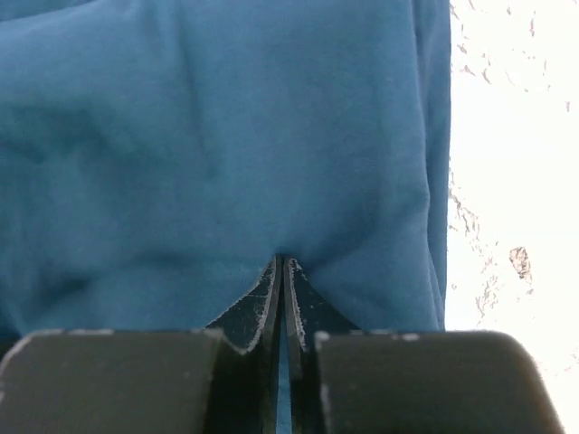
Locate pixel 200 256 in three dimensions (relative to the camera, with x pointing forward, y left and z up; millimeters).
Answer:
(151, 37, -16)

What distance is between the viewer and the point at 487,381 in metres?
0.03

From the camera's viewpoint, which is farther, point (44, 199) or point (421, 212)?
point (44, 199)

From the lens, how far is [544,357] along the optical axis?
13.9 cm

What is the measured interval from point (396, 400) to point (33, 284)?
18.3 centimetres

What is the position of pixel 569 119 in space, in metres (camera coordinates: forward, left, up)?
(0.132, -0.106, 0.037)

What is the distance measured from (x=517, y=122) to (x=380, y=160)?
0.185 feet

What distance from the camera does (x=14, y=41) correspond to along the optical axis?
14.2 centimetres

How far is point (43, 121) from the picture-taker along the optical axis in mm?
146

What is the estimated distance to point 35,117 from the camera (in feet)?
0.47

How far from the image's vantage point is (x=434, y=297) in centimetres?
13.6

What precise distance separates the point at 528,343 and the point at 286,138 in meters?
0.13

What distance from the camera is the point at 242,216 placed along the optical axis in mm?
145

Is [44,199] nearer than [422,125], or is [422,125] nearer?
[422,125]

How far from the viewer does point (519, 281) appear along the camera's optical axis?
0.456 ft

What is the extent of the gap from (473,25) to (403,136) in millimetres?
54

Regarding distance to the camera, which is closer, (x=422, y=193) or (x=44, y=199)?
(x=422, y=193)

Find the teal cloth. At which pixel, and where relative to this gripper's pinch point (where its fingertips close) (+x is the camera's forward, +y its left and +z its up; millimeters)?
(227,136), offset (-7, 22, 54)
